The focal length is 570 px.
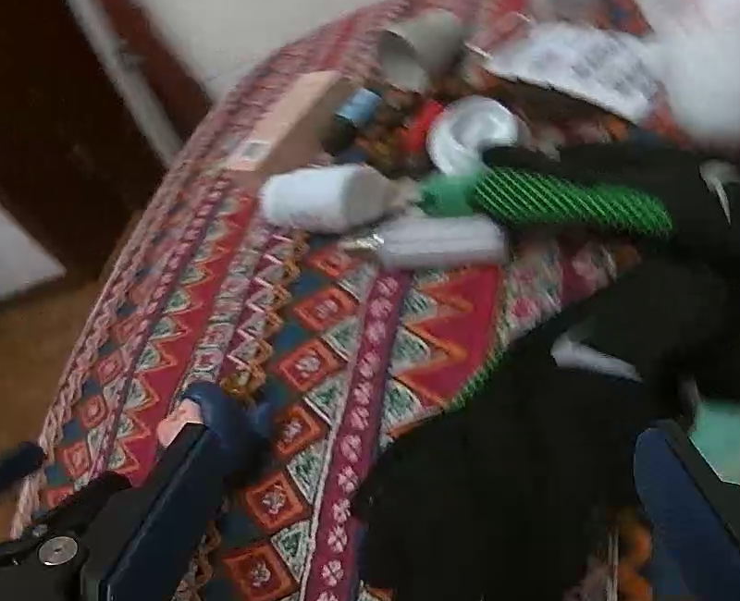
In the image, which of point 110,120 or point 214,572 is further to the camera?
point 110,120

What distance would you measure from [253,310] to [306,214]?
0.237 feet

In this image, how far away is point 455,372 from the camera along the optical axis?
26.5 cm

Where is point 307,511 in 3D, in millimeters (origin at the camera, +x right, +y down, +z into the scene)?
(-32, 102, 261)

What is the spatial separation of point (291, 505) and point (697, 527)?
0.722 ft

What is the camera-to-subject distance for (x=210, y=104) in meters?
0.999

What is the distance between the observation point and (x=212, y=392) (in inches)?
11.50

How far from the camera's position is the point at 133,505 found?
0.288ft

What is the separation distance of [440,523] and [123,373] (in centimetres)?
31.1

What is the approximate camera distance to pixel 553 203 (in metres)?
0.248

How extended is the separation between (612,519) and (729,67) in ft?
0.752

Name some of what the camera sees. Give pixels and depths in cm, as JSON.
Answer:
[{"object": "black glove", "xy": [518, 481], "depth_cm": 19.3}]

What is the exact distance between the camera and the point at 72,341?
5.309ft

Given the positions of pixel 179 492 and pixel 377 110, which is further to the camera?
pixel 377 110

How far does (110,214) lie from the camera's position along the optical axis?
175.4 cm

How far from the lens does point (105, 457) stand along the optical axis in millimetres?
372

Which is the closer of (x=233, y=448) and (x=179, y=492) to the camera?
(x=179, y=492)

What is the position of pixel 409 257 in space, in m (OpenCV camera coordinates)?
(0.021, -0.023, 0.306)
